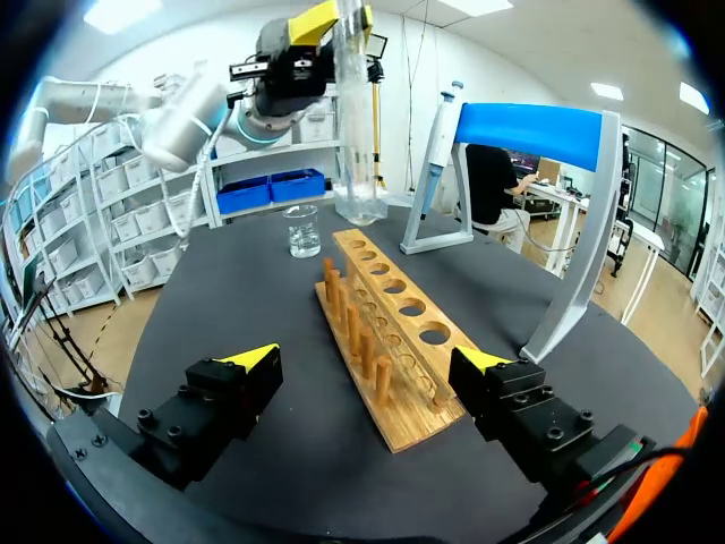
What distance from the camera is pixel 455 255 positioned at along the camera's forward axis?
0.42 meters

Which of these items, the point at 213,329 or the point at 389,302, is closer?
the point at 389,302

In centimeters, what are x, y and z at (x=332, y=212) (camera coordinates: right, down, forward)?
(-9.8, -14.7, 66.2)

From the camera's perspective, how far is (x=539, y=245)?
2180 mm

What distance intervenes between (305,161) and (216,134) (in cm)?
211.9

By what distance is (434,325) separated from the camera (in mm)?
162

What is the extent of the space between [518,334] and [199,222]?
2.00 metres

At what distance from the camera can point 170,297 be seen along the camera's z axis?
0.32 metres

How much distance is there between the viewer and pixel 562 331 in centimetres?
21.6

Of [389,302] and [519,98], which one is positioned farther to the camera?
[519,98]

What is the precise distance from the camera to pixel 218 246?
49.9 cm

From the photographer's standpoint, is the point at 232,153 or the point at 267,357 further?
the point at 232,153

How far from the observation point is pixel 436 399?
6.06 inches

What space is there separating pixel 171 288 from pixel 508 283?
601 millimetres

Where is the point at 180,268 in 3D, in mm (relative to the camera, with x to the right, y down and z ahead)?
(-413, 8, 412)

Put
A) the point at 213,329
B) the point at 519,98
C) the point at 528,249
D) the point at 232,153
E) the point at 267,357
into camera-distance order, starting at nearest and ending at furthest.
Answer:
the point at 267,357 → the point at 213,329 → the point at 232,153 → the point at 528,249 → the point at 519,98

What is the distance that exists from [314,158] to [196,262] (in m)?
2.00

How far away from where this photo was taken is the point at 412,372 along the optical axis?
7.93 inches

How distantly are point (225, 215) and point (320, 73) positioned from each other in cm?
172.9

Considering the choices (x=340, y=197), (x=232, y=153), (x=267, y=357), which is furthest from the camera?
(x=232, y=153)

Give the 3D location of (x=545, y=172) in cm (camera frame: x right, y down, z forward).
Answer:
(164.8, -84.6, 163.3)

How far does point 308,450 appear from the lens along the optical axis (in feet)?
0.48

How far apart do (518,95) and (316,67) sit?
4405mm
